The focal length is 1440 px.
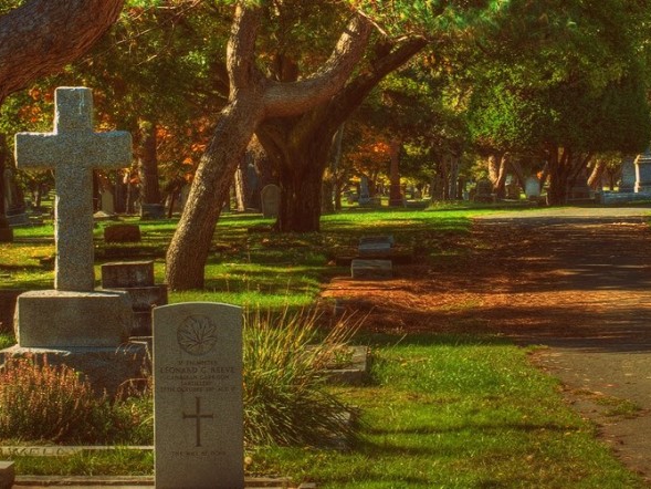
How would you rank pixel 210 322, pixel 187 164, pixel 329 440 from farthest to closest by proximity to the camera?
pixel 187 164, pixel 329 440, pixel 210 322

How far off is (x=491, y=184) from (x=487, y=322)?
55.2m

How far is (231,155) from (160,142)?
3729 centimetres

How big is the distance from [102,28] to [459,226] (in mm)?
23813

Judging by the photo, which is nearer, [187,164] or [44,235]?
[44,235]

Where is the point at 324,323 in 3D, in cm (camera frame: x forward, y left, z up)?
(1811, 1, -99)

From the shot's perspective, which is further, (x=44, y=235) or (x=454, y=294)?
(x=44, y=235)

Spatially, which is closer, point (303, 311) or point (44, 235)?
point (303, 311)

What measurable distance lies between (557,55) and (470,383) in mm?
17199

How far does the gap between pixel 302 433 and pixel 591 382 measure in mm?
4316

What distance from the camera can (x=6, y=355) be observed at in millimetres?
10947

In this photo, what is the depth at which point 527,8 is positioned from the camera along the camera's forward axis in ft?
75.6

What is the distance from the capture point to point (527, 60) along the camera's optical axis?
29.4 meters

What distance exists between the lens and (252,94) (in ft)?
70.4

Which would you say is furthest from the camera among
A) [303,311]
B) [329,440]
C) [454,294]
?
[454,294]

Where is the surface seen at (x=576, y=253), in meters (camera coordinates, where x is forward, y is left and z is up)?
(30.56, -5.31, -0.20)

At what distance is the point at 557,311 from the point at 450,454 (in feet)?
36.3

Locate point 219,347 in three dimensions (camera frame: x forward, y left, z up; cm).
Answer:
(842, 62, -60)

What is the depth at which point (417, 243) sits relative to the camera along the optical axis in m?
32.3

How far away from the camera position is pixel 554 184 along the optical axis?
2320 inches

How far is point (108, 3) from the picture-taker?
54.9 ft

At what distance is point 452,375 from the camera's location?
13434 mm

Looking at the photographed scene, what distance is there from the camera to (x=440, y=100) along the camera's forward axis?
193 feet
